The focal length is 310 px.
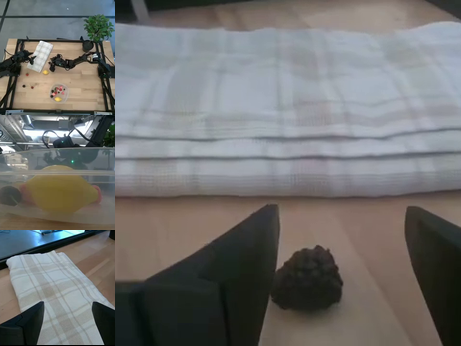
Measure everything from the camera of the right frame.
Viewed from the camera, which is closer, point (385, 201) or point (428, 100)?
point (385, 201)

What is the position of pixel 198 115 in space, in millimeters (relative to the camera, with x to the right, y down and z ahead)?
(-48, -31, 174)

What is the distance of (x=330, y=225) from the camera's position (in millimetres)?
143

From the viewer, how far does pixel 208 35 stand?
0.794ft

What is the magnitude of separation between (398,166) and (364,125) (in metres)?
0.03

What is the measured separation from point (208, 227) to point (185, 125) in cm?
5.8

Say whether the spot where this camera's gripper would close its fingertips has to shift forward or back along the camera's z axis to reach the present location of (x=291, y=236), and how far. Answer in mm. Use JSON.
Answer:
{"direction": "forward", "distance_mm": 32}

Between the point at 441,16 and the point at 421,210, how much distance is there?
0.31 m

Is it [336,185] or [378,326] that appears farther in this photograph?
[336,185]

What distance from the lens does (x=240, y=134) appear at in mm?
164

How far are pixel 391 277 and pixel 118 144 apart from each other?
0.464 feet

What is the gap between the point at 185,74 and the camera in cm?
20.3

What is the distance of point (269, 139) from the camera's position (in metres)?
0.16

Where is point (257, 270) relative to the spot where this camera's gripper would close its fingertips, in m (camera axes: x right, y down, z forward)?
(-0.027, 0.007, -0.028)

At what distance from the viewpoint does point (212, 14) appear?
32.1cm

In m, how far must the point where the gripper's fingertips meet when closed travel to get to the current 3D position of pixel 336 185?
0.04

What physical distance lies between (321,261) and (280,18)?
10.98 inches

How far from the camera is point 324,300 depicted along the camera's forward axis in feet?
0.36

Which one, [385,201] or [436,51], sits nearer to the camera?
[385,201]

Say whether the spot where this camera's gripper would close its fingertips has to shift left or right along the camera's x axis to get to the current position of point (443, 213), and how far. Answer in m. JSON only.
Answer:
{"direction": "right", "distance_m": 0.056}

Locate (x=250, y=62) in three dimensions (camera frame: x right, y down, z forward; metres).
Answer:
(-0.024, -0.075, 0.212)

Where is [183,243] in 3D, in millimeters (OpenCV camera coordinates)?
(-45, 31, 140)

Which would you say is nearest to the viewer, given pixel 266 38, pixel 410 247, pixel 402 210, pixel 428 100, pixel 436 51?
pixel 410 247

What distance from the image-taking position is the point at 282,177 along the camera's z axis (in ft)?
0.49

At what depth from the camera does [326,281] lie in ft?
0.36

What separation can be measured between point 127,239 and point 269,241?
3.30 inches

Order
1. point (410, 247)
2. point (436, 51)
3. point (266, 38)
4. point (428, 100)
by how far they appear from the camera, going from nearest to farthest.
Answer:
point (410, 247), point (428, 100), point (436, 51), point (266, 38)
